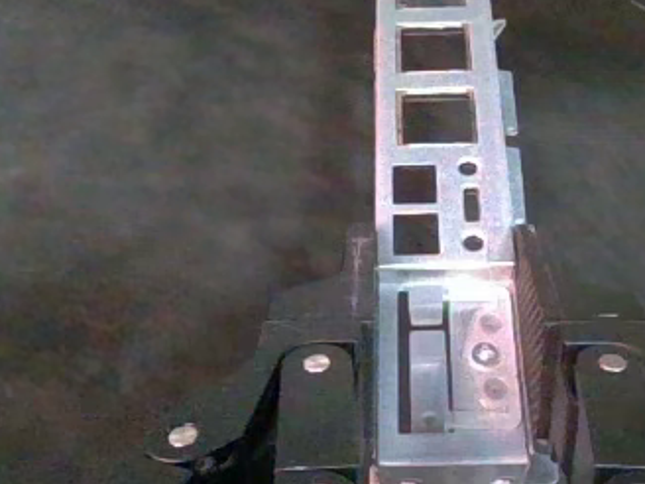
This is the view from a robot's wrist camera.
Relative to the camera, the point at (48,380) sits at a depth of 0.161 m.
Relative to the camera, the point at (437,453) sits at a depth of 0.149 m.
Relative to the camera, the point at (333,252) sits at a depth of 0.209 m.
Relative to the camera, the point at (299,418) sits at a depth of 0.112 m.
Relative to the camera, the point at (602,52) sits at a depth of 0.316 m.
